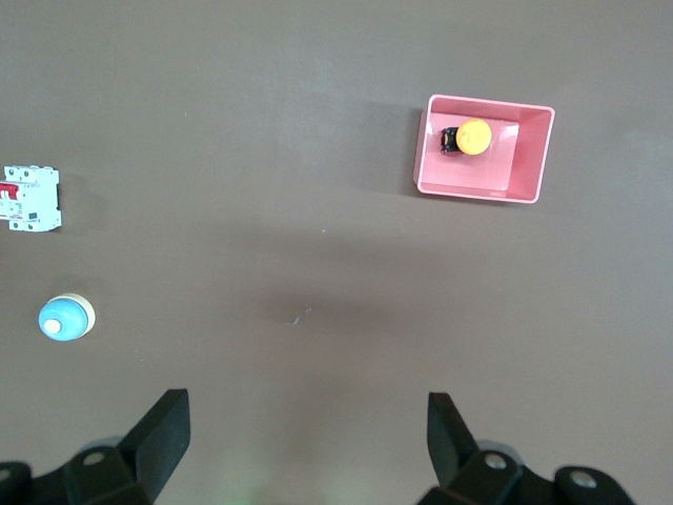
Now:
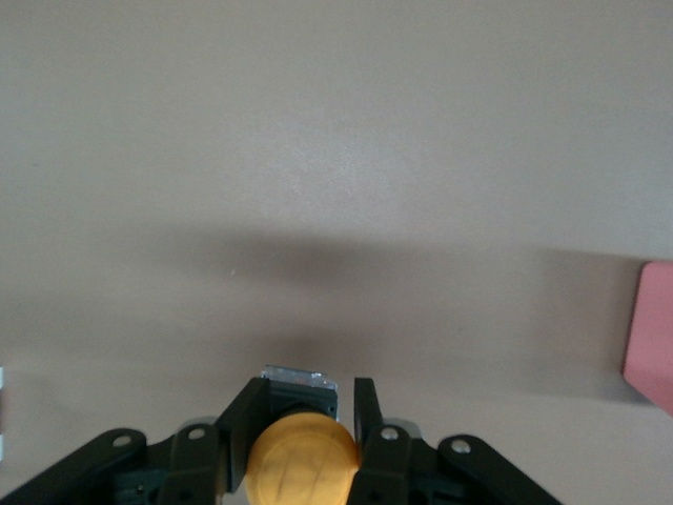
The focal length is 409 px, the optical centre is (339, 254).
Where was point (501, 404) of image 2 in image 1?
[341, 197]
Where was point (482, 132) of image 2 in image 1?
[323, 32]
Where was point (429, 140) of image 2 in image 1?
[293, 38]
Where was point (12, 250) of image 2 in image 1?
[62, 104]
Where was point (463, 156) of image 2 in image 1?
[313, 47]
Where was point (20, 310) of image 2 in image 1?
[68, 140]
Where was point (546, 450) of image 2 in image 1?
[369, 225]
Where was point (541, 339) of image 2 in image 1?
[363, 158]
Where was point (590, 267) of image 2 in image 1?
[391, 115]
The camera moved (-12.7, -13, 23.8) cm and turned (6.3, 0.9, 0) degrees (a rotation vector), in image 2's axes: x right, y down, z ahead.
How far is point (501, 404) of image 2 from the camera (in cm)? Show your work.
Match in image 1: (341, 197)
Lens distortion: small
With the camera's turn undone = (341, 197) rotated by (-6.3, -0.9, 0) degrees = (335, 242)
Shift in x = 335 - 501 = -166 px
Pixels from centre = 335 - 339 = -4 px
Depth = (focal length * move right - pixels from centre * move ahead) / shift = (409 * (-12.7) - (-4) * 23.8) / (-166) = (-5194.3 - (-95.2)) / (-166) = -5099.1 / (-166) = 30.7 cm
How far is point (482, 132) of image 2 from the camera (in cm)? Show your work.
Match in image 1: (323, 32)
Lens distortion: small
With the camera's turn undone = (323, 32) rotated by (-6.3, -0.9, 0) degrees = (318, 87)
Shift in x = 318 - 482 = -164 px
Pixels from centre = 318 - 339 = -21 px
Depth = (focal length * move right - pixels from centre * move ahead) / shift = (409 * (-12.7) - (-21) * 23.8) / (-164) = (-5194.3 - (-499.8)) / (-164) = -4694.5 / (-164) = 28.6 cm
